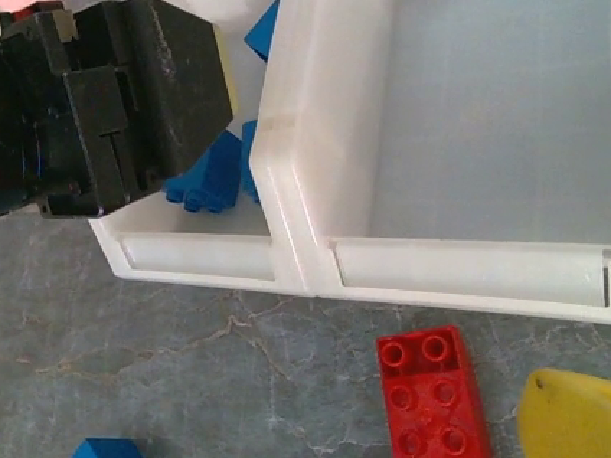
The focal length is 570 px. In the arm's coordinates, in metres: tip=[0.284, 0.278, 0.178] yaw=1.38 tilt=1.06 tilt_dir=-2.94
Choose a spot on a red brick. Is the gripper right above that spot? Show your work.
Red brick: at (434, 414)
Spot straight below the gripper: (465, 440)
Gap right in the image: about -0.009 m
Gap up in the image: about 0.009 m
Image right, in the arm's axes = (cos(yaw), sin(yaw)) = (cos(1.38), sin(1.38)) = (0.190, 0.982)
Image up, in the arm's axes = (-sin(yaw), cos(yaw)) = (-0.982, 0.190)
Move = gap right * image right + gap up * image up = -0.009 * (0.190, 0.982) + 0.009 * (-0.982, 0.190) = (-0.011, -0.007) m
Goal = tip + move = (0.284, 0.278) + (-0.011, -0.007) = (0.273, 0.271) m
Length of the move = sqrt((-0.011)^2 + (-0.007)^2) = 0.013 m
Lined up (within 0.02 m)? 0.013 < 0.02, so yes
